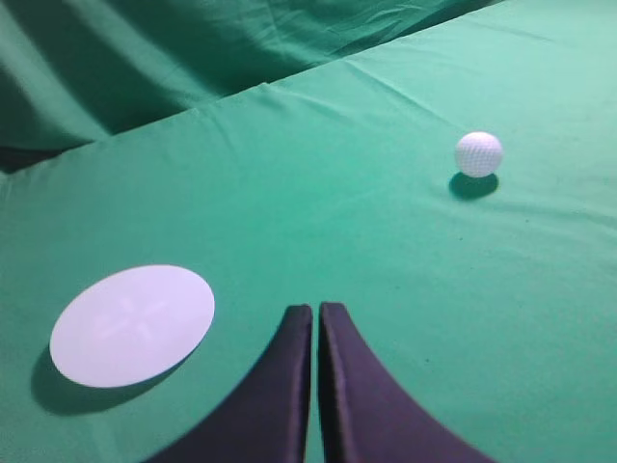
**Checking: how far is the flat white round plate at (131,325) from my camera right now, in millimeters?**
355 millimeters

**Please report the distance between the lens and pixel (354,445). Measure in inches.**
2.5 inches

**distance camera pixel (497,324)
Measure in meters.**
0.301 meters

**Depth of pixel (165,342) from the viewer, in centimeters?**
33.8 centimeters

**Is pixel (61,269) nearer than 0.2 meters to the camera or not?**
no

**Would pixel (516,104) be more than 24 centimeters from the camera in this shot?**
yes

